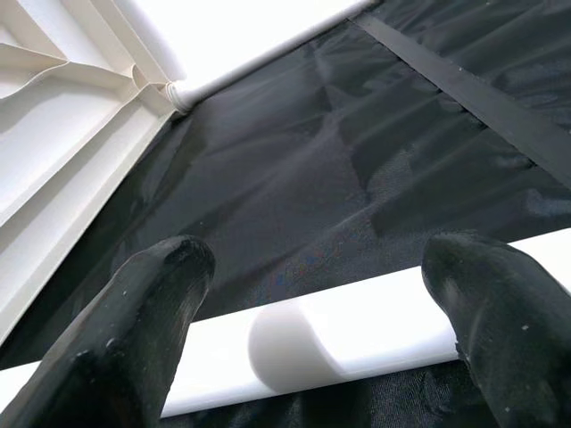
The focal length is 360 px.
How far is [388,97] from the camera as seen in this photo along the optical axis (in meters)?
0.30

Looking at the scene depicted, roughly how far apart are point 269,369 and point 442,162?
0.496 feet

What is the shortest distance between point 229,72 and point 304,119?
30.4cm

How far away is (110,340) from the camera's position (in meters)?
0.06

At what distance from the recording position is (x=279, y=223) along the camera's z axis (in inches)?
9.48

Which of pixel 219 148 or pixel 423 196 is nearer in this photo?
pixel 423 196

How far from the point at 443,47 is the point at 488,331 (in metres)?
0.31

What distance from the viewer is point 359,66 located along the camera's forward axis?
0.38m

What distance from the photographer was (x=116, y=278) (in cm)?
7.2

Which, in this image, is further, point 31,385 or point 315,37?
point 315,37

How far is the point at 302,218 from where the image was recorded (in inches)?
9.17

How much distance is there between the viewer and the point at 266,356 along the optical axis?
13.6 centimetres

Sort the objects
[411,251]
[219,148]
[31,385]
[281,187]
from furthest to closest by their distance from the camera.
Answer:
[219,148]
[281,187]
[411,251]
[31,385]

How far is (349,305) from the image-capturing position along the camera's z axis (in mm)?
135

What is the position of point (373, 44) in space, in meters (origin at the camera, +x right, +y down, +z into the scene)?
(0.102, -0.194, 0.415)

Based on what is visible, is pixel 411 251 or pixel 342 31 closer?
pixel 411 251

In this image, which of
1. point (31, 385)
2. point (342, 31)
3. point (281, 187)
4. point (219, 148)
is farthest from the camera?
point (342, 31)

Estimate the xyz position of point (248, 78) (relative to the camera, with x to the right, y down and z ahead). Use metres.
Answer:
(-0.060, -0.219, 0.589)

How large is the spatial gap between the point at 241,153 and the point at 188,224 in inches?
3.78

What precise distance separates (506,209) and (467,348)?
10.9 cm

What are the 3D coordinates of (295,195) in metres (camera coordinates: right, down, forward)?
(0.007, -0.011, 0.256)

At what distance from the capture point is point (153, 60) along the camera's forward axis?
595mm

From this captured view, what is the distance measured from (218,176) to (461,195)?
0.742ft
